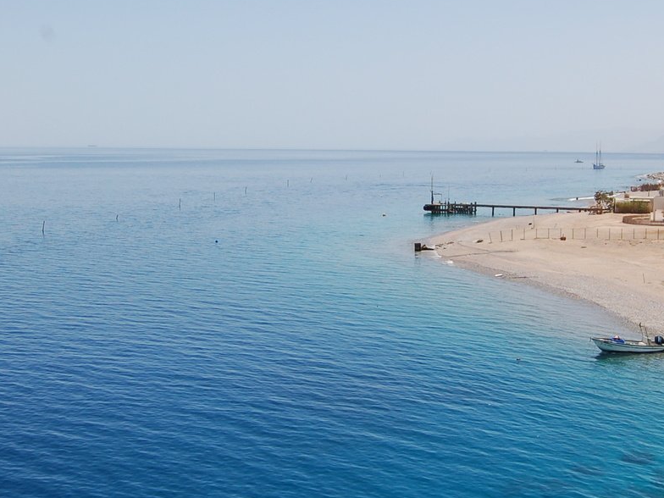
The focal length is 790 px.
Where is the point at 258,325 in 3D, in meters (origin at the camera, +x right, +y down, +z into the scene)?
(-5.83, 6.10, 64.67)

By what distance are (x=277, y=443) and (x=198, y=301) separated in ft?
116

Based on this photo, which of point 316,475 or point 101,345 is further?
point 101,345

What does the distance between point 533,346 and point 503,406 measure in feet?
47.3

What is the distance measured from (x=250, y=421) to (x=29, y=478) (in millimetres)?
11265

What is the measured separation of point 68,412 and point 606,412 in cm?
2993

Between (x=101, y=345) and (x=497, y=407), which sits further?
(x=101, y=345)

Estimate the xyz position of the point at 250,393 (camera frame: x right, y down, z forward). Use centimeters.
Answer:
(-472, 839, 4734)

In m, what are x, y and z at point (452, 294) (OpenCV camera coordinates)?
(12.31, 4.54, 80.09)

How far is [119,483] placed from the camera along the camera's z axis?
35574 millimetres

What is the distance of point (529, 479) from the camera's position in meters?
36.5

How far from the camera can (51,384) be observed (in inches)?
1916

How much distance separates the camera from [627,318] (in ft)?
225

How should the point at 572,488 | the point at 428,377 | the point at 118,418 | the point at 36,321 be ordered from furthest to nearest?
the point at 36,321
the point at 428,377
the point at 118,418
the point at 572,488

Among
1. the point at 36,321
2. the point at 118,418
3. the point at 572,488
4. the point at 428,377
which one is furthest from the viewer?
the point at 36,321

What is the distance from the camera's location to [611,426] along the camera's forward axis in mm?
43309

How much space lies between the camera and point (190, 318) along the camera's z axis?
6685 centimetres

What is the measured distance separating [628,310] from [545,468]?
125ft

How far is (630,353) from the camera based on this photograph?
56.6 metres

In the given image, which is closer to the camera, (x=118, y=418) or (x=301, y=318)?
(x=118, y=418)

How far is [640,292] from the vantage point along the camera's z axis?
7851 centimetres

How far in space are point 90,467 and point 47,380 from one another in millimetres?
14136

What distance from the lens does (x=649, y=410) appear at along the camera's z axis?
150 feet
